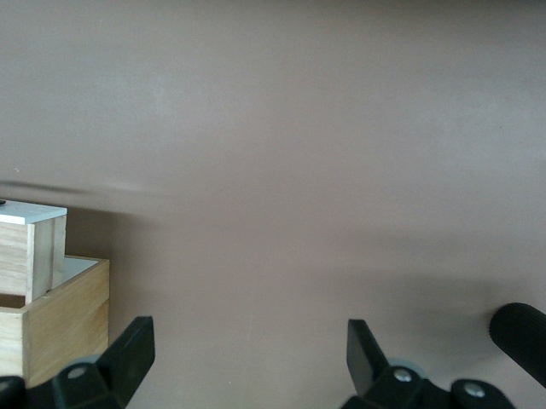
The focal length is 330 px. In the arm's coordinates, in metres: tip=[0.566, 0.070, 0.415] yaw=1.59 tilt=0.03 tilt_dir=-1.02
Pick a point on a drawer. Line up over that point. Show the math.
Drawer: at (35, 247)
Where the gripper would land: (273, 209)
Error right in the image: about -0.302 m
Error up in the image: about -0.025 m
Image right, in the arm's axes = (cos(yaw), sin(yaw)) = (cos(1.59), sin(1.59)) = (-0.019, 1.000)
Image up, in the arm's axes = (-sin(yaw), cos(yaw)) = (-1.000, -0.019)
Move = error right * image right + error up * image up = -0.302 * (-0.019, 1.000) + (-0.025) * (-1.000, -0.019) = (0.031, -0.302) m
New position = tip + move = (0.566, 0.070) + (0.031, -0.302) = (0.597, -0.232) m
Length of the move = sqrt(0.031^2 + (-0.302)^2) = 0.304 m
Lined up before moving (within 0.02 m)? 0.304 >= 0.02, so no
